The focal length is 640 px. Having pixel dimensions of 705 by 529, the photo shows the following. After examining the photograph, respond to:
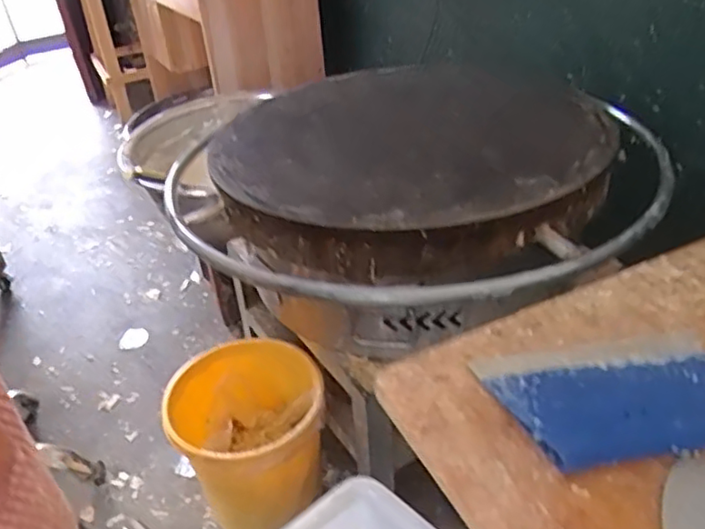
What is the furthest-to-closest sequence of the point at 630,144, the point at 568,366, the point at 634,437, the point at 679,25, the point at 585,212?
1. the point at 630,144
2. the point at 679,25
3. the point at 585,212
4. the point at 568,366
5. the point at 634,437

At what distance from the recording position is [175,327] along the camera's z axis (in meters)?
1.51

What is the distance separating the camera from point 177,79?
2.42 metres

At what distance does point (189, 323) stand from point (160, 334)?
0.08m

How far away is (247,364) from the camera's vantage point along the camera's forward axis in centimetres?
104.9

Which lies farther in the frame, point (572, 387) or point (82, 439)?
point (82, 439)

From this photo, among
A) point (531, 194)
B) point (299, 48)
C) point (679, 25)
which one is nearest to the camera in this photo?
point (531, 194)

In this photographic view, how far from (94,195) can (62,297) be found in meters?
0.58

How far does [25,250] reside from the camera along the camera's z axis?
1.86 m

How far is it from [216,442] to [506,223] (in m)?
0.53

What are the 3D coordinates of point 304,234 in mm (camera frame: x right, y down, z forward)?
(-58, -37, 762)

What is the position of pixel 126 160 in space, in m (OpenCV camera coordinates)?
(-0.512, -0.236, 1.413)

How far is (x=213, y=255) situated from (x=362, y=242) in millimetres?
193

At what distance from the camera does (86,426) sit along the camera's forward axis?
1261 mm

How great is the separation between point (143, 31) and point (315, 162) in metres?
1.78

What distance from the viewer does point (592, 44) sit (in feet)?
4.10

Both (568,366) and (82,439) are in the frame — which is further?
(82,439)

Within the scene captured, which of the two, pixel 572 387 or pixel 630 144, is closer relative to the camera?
pixel 572 387

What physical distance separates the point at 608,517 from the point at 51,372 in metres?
1.28

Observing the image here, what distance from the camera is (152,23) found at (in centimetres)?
216.0

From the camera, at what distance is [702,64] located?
1022 mm

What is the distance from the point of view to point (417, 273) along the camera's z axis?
29.59 inches

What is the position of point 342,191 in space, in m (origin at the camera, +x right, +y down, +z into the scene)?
(-0.013, -0.091, 0.793)
